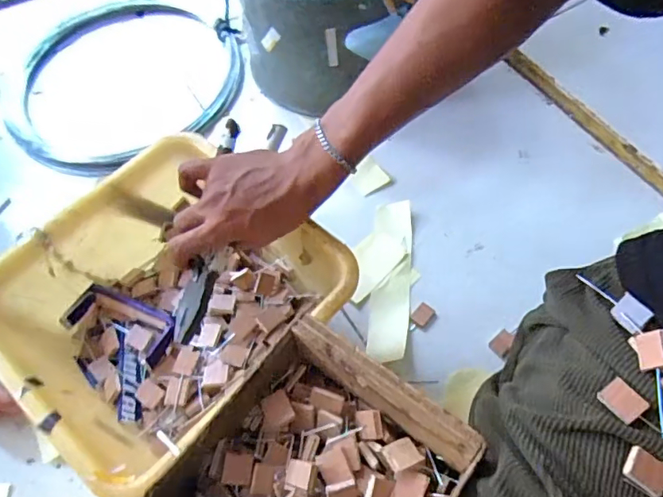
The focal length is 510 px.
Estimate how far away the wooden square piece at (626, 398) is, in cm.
32.4
